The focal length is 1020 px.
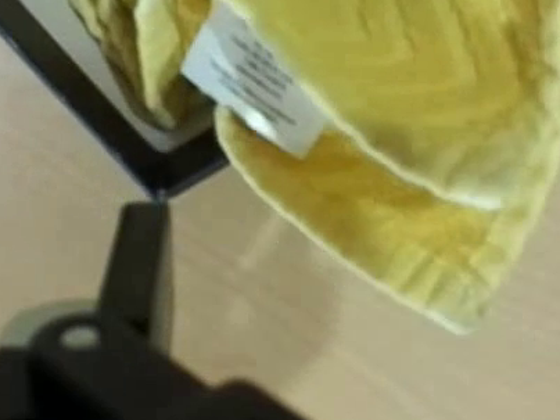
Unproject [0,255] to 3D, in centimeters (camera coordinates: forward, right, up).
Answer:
(36.9, -10.1, -1.6)

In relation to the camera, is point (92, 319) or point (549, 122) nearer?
point (92, 319)

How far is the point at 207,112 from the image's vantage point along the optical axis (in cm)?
23.8

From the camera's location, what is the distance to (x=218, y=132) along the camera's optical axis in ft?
0.764

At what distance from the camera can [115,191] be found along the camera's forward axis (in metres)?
0.358

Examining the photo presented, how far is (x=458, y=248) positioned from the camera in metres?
0.216

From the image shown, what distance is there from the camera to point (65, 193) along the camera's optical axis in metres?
0.357

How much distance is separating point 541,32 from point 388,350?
22.3 cm

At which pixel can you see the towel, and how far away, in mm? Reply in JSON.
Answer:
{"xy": [395, 18], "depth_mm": 213}

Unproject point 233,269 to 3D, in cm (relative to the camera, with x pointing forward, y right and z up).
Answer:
(38.0, -1.7, -2.2)

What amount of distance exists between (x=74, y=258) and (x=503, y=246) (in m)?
0.200

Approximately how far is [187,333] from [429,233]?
194 millimetres

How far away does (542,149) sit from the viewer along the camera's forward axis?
201 mm

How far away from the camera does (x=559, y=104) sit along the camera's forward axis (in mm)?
202

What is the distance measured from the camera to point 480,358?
0.412m

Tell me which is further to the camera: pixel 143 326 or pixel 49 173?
pixel 49 173

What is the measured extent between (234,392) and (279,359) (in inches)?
12.19
